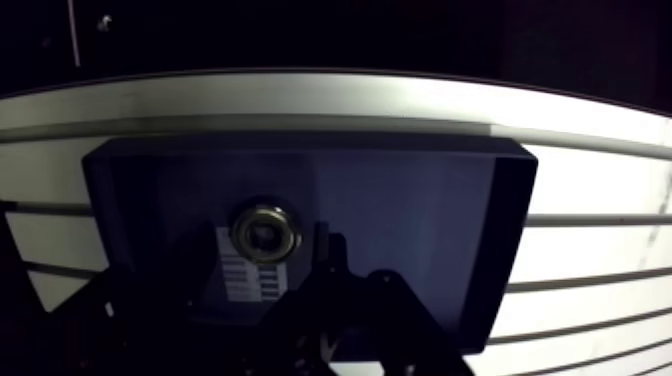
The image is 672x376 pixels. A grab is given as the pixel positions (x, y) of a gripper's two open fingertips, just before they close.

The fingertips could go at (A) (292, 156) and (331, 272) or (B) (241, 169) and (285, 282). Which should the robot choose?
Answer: B

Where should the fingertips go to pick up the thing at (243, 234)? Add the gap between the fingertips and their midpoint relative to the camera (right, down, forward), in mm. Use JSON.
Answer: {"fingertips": [[210, 213], [322, 244]], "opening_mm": 59, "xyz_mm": [-33, 16, 191]}

